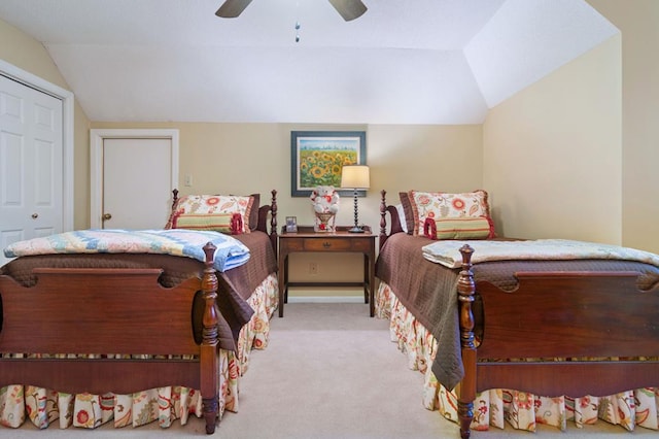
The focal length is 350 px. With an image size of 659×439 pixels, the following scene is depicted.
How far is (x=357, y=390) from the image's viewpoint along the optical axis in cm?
174

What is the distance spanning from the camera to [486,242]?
6.19ft

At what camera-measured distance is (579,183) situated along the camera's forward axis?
223 centimetres

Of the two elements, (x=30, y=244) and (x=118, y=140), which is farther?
(x=118, y=140)

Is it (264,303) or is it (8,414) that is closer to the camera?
(8,414)

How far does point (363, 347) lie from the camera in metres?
2.29

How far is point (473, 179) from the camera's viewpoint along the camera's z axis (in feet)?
11.7

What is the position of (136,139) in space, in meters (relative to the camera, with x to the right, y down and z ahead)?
(-1.92, -0.80, 3.47)

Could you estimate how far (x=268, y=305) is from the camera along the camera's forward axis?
2770 millimetres

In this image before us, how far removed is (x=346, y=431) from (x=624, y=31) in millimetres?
2489

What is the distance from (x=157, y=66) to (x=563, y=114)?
127 inches

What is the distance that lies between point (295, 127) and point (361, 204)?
1.02m

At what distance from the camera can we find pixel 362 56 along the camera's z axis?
2.99 m

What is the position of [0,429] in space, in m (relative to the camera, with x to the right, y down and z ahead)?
(-1.35, 0.86, 1.42)

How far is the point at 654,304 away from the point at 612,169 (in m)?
0.92

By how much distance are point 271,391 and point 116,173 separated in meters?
2.84

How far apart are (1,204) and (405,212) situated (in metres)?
3.08

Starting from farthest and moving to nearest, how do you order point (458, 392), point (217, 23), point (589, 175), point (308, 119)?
point (308, 119), point (217, 23), point (589, 175), point (458, 392)

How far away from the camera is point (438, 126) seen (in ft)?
11.5

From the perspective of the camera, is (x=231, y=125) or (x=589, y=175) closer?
(x=589, y=175)

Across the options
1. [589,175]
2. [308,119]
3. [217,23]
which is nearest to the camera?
[589,175]

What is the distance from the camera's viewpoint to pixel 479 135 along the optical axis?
3549 mm

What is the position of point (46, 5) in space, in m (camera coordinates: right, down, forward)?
(-1.95, -1.48, 2.40)
